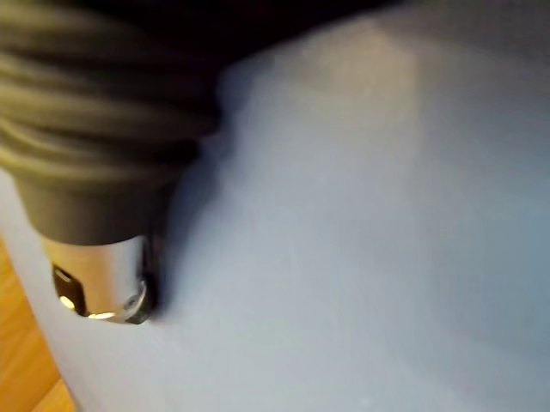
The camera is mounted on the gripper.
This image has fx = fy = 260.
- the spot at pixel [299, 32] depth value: 6cm
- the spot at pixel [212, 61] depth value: 6cm
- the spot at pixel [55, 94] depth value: 7cm
